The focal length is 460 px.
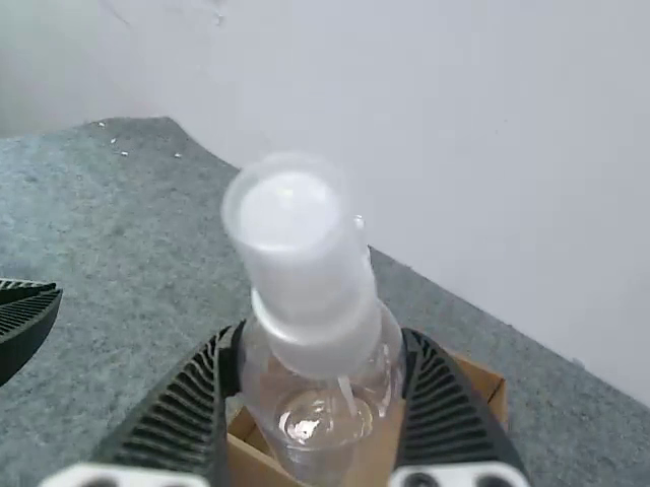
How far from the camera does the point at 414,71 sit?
0.454 m

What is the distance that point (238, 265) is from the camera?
1.560 ft

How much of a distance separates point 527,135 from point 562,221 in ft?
0.279

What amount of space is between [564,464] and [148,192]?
0.507 m

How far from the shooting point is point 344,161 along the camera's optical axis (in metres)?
0.541

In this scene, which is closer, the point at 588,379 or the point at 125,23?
the point at 588,379

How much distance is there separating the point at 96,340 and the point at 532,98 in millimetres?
414

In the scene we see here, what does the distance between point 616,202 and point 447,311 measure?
0.187 metres

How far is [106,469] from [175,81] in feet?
2.243

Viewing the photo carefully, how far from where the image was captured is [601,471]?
1.195 ft

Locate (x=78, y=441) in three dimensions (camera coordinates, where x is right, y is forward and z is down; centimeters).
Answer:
(-16.5, 29.5, 12.7)

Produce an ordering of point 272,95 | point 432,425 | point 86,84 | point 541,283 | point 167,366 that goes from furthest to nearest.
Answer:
point 86,84 → point 272,95 → point 541,283 → point 167,366 → point 432,425

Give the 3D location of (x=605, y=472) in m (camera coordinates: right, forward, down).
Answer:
(0.216, 0.364, 0.182)

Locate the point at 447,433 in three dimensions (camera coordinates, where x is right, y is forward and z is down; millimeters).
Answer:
(21, 86, 36)

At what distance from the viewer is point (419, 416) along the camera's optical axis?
0.092 metres

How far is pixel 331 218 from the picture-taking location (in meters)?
0.079

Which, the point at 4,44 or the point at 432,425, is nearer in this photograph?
the point at 432,425

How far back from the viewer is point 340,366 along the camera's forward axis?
103 millimetres

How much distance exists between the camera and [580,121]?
38.4 centimetres

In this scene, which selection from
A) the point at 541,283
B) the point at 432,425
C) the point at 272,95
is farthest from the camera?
the point at 272,95

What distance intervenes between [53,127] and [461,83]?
2.840ft

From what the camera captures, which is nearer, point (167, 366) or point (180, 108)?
point (167, 366)

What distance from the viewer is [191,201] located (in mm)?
556
